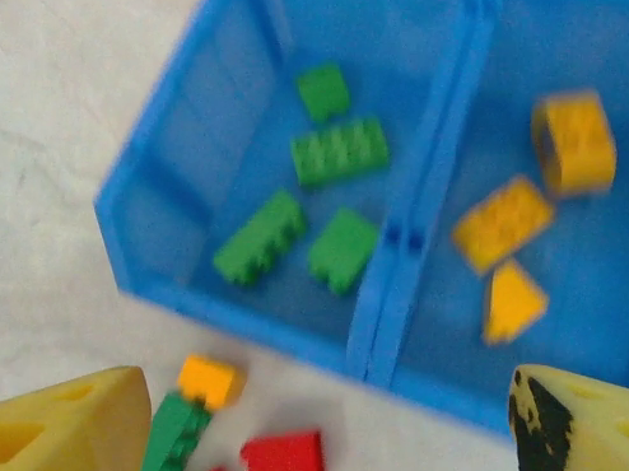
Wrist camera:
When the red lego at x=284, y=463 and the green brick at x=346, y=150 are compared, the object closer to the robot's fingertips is the red lego.
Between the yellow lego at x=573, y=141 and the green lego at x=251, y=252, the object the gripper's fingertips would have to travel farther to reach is the yellow lego.
